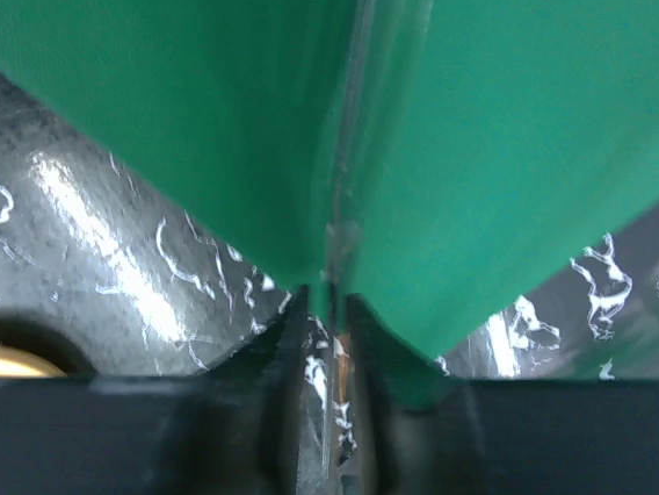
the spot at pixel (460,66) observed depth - 7in.
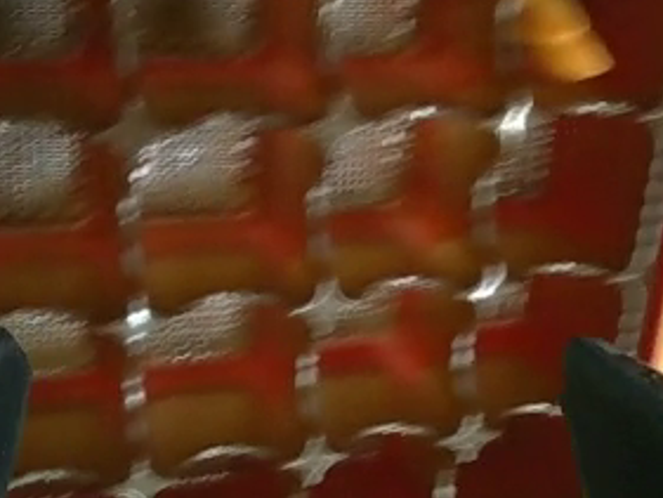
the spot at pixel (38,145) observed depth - 9in.
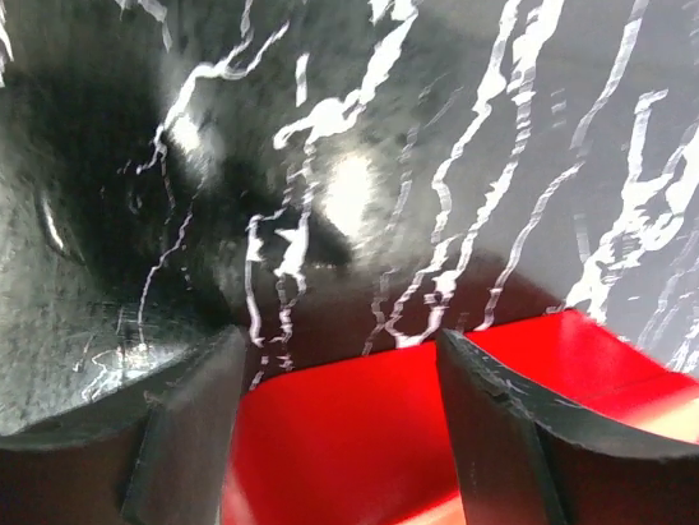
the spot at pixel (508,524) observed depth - 3in.
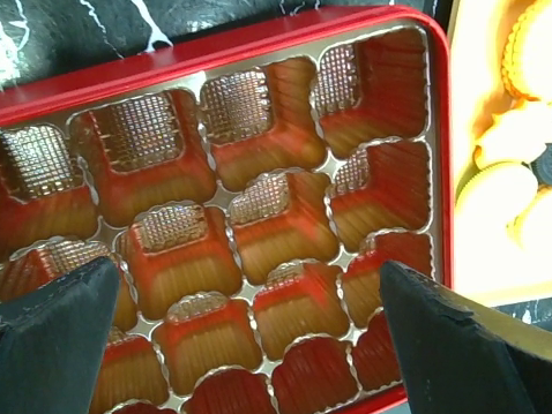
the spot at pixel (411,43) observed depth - 7in.
